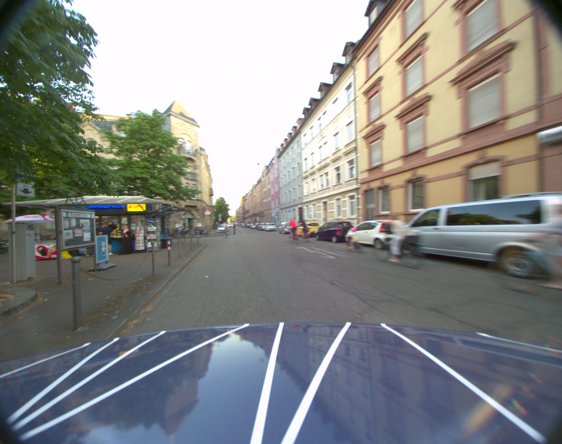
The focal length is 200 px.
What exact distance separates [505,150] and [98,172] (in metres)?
14.4

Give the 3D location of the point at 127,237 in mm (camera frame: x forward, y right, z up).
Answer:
(10139, -7926, -705)

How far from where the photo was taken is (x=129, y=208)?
34.6 feet

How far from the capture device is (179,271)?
690 cm

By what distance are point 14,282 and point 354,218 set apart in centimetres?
1911

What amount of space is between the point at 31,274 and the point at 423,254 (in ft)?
37.3

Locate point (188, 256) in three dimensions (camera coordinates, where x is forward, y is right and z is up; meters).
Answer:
(10.10, -4.81, -1.64)

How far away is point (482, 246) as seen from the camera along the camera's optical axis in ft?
17.5

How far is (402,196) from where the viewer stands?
1328 centimetres

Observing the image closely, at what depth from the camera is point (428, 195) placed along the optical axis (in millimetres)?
11495

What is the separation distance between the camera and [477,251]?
17.9 ft

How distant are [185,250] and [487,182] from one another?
1625cm

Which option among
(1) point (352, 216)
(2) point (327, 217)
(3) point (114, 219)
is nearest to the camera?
(3) point (114, 219)

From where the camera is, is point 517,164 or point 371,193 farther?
point 371,193

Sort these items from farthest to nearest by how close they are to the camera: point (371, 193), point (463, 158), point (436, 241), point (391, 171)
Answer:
point (371, 193) > point (391, 171) > point (463, 158) > point (436, 241)

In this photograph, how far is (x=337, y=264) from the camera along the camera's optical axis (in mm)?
7287

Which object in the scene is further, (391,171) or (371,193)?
(371,193)

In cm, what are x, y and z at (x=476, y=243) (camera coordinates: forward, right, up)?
(547, 539, -54)

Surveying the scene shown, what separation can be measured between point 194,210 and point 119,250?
2120 cm

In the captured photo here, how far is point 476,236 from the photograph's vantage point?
545 cm

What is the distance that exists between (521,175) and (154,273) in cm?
1437

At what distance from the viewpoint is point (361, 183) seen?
16913 mm

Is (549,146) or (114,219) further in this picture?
(114,219)
